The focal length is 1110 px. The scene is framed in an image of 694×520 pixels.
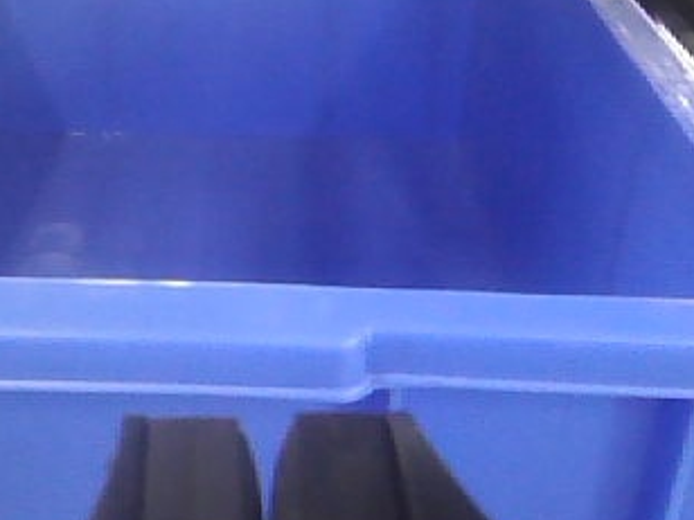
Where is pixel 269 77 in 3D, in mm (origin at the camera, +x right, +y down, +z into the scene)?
(-48, -113, 685)

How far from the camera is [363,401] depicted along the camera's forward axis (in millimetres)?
254

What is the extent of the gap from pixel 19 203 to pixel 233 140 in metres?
0.145

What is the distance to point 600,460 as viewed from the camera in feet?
0.889

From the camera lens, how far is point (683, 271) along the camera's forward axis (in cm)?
33.1

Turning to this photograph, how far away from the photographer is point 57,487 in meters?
0.269

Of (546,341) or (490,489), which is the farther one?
(490,489)

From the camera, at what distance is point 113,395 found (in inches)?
9.86

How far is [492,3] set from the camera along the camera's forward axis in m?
0.621

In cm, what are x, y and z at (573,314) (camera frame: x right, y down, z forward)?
(4.9, 1.1, 24.8)

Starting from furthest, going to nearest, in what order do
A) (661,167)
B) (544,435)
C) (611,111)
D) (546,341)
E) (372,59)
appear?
(372,59) > (611,111) > (661,167) > (544,435) > (546,341)

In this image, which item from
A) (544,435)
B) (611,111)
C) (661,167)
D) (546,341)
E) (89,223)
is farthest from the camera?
(89,223)

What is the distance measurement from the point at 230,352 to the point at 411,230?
0.375 metres

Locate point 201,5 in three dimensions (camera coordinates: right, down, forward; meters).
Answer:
(-0.087, -0.154, 0.663)

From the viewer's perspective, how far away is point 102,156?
0.664m

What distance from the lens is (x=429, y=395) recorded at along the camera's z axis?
0.255m

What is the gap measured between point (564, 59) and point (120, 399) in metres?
0.284

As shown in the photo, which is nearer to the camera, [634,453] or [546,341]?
[546,341]

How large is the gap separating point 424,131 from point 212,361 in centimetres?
48.2

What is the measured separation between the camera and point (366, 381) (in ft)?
0.798

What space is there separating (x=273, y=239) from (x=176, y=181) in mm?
88

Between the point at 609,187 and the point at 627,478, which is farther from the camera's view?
the point at 609,187

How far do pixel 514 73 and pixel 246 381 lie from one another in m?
0.359
